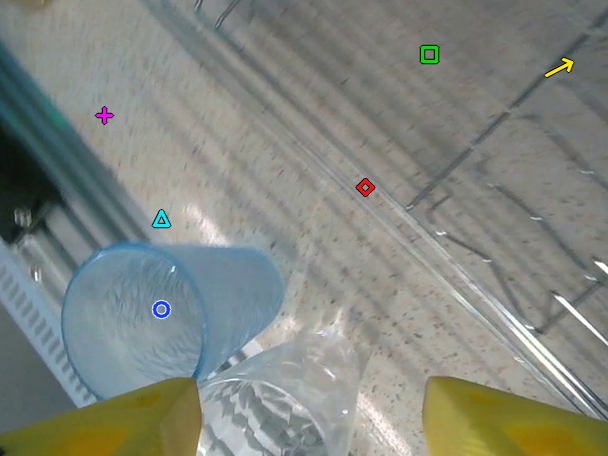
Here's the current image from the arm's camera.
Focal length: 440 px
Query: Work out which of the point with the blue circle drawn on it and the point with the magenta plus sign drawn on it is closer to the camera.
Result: The point with the blue circle drawn on it
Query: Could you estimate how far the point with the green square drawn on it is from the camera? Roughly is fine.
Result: 31 cm
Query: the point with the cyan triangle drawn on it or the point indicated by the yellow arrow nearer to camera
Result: The point indicated by the yellow arrow
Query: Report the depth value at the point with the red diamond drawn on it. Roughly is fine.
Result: 32 cm
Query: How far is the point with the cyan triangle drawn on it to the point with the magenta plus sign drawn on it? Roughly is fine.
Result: 11 cm
